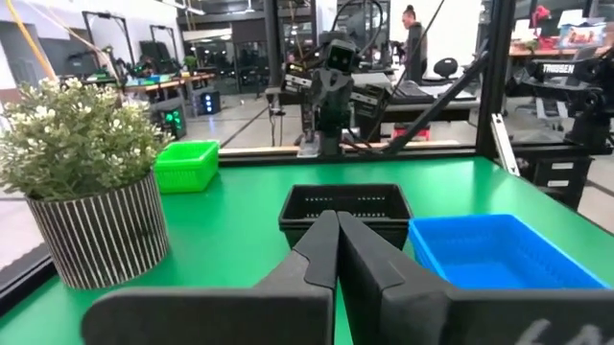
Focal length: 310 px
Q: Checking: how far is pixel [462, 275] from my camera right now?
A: Approx. 32.2 centimeters
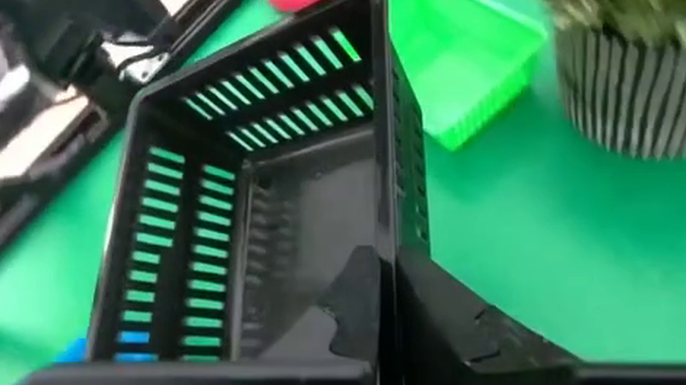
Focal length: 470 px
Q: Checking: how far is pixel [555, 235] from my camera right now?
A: Approx. 33.7 centimeters
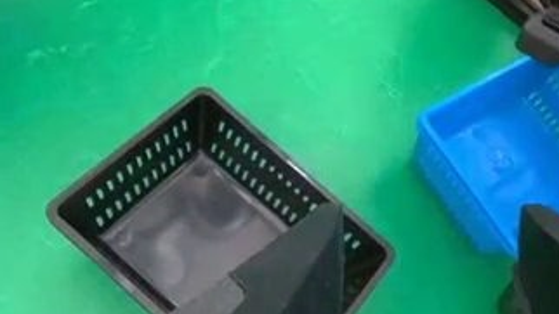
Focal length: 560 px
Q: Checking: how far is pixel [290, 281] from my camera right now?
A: Approx. 7.5 centimeters
